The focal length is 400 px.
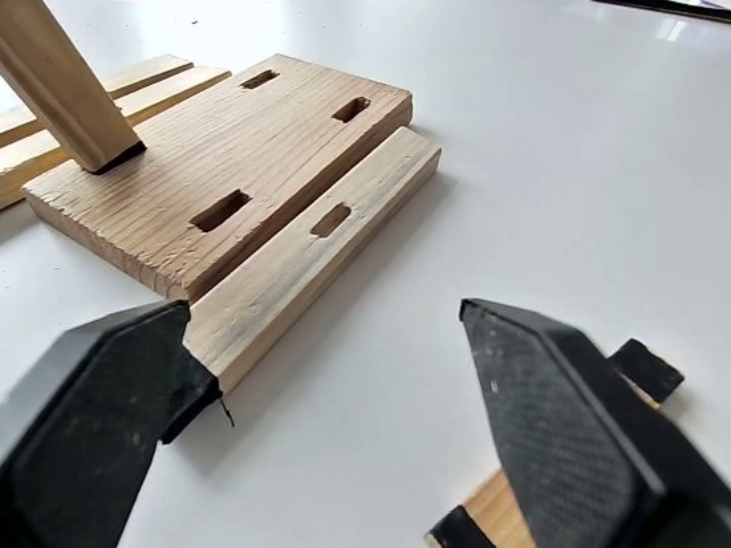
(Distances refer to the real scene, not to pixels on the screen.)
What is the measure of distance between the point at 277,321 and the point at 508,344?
10.2 centimetres

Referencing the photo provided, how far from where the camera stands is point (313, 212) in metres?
0.196

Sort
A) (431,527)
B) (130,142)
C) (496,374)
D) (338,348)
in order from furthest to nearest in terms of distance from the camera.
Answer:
1. (130,142)
2. (338,348)
3. (431,527)
4. (496,374)

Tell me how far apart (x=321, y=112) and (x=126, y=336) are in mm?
210

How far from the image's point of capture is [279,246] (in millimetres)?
179

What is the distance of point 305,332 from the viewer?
0.565ft

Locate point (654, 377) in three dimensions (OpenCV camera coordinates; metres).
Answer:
(0.110, 0.040, 0.160)

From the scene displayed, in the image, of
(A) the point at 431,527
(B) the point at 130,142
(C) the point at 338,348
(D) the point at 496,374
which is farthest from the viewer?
(B) the point at 130,142

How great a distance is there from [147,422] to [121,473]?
0.43 inches

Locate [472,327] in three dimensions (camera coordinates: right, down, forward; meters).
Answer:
(0.025, 0.013, 0.097)

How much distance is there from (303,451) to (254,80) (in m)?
0.248

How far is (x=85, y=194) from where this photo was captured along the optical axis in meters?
0.190

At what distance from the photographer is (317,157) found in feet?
0.717

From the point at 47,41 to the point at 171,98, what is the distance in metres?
0.104

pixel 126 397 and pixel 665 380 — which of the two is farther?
pixel 665 380

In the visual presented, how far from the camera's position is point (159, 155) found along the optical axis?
214 mm

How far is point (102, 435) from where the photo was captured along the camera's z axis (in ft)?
0.204

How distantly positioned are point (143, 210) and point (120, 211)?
0.011 meters

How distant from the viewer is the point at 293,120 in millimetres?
242

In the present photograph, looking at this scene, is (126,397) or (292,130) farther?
(292,130)

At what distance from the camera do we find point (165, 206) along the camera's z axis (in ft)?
0.609

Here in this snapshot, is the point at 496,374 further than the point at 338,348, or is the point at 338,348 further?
the point at 338,348

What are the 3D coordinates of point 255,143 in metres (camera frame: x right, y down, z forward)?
(-0.062, -0.073, 0.224)
